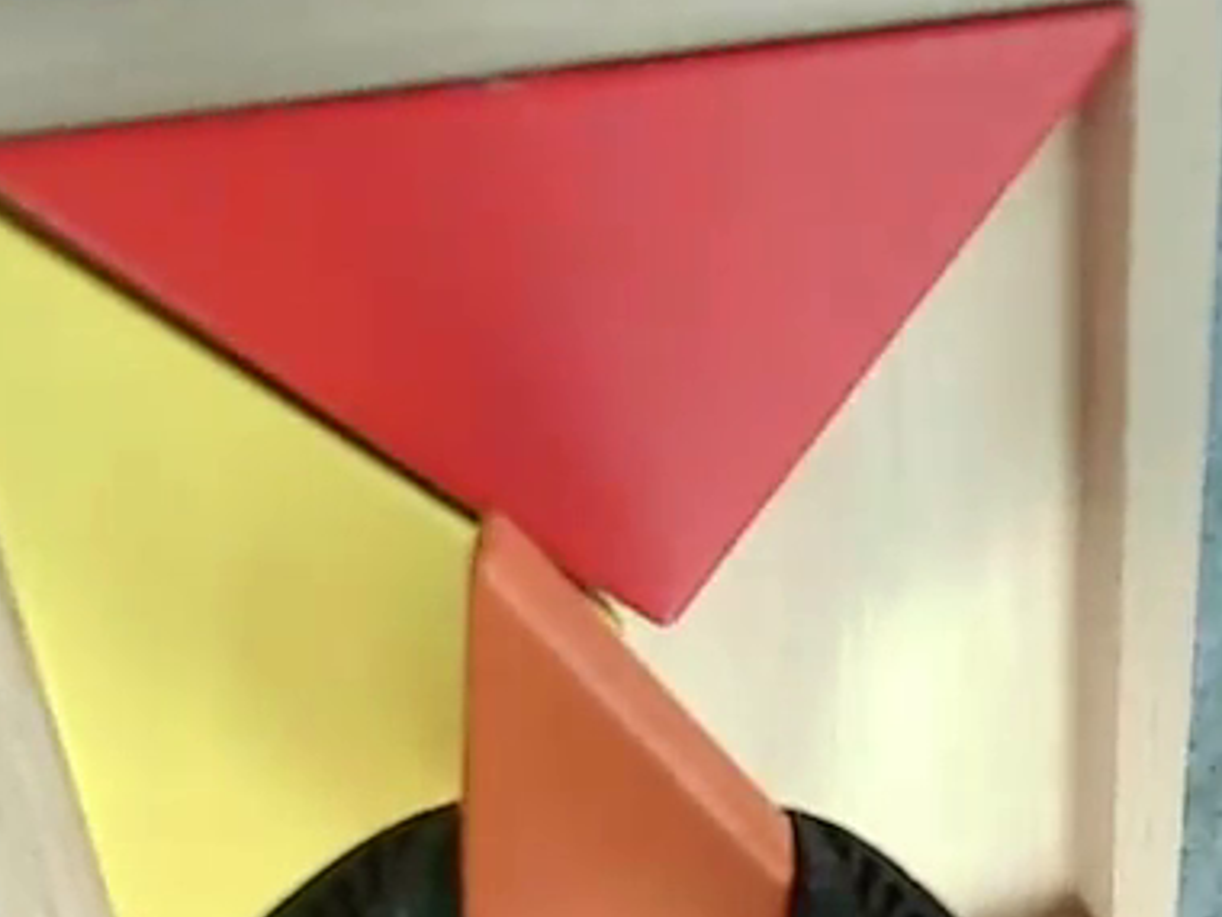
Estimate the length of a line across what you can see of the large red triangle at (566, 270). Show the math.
Real size: about 4.5 cm
Edges: (542, 74), (608, 598)
Apparent size = sqrt((608 - 542)^2 + (598 - 74)^2) = 528 px
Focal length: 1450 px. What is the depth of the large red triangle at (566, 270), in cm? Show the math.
Distance from the camera = focal length * real size / apparent size = 1450 * 4.5 / 528 = 12.4 cm
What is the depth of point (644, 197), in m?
0.121
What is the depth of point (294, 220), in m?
0.113
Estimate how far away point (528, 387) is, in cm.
12.3
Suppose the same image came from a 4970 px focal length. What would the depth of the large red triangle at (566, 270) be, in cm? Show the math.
Distance from the camera = focal length * real size / apparent size = 4970 * 4.5 / 528 = 42.4 cm
